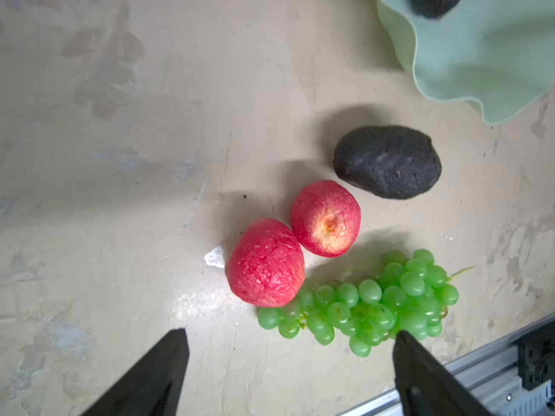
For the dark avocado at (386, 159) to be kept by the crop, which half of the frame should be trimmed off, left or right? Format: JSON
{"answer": "left"}
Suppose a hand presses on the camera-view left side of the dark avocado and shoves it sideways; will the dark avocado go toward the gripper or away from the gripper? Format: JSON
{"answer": "away from the gripper"}
